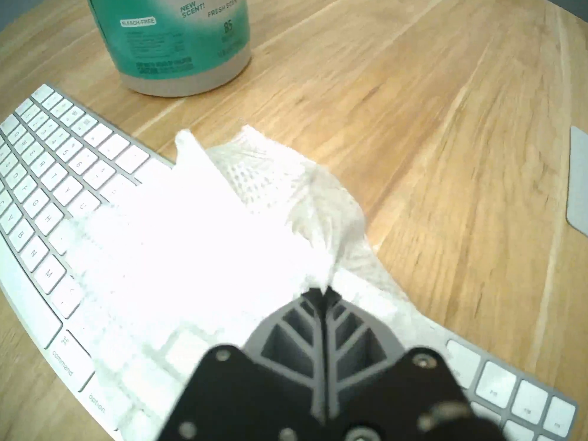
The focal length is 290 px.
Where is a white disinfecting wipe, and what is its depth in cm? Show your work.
Pixel: (179, 267)
Endpoints: (71, 332), (364, 219)
Apparent span = sqrt((364 - 71)**2 + (332 - 219)**2) = 314 px
Real span ~ 15.2 cm
Distance = focal length * real span / apparent span = 290 * 15.2 / 314 = 14.0 cm
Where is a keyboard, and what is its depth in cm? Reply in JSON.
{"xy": [56, 161], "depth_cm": 15.4}
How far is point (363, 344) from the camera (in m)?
0.08
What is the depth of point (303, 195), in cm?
16.0
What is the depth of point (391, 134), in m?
0.19
